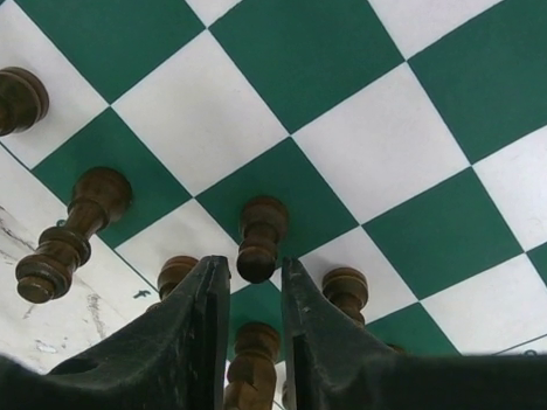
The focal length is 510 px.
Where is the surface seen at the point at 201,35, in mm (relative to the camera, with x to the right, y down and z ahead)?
(-19, -44, 132)

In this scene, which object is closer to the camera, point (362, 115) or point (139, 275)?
point (362, 115)

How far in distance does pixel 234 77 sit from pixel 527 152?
84 millimetres

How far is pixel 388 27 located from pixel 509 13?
0.029 m

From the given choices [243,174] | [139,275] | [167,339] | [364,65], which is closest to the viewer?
[167,339]

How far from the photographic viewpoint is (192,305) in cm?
10.1

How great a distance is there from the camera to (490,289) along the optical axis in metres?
0.167

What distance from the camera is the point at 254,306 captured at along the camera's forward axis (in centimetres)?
18.1

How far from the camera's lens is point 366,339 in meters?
0.085

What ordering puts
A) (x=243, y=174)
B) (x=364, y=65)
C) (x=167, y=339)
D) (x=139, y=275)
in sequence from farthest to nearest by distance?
(x=139, y=275) → (x=243, y=174) → (x=364, y=65) → (x=167, y=339)

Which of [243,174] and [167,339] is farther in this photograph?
[243,174]

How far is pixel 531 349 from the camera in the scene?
0.180 m

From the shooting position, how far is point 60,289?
12.3 cm

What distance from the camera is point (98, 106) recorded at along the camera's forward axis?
0.477 feet

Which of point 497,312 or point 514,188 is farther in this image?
point 497,312

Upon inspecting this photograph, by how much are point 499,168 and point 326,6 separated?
0.220 ft

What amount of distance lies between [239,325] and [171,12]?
11.0 cm

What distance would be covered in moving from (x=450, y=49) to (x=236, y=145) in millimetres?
63

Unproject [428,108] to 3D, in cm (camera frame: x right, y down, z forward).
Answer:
(4.2, -2.6, 13.7)

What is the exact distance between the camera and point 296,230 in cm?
16.2

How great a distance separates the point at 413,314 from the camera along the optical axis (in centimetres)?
17.6

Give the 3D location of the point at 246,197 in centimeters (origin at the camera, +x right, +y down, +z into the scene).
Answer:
(-0.8, -0.2, 15.7)
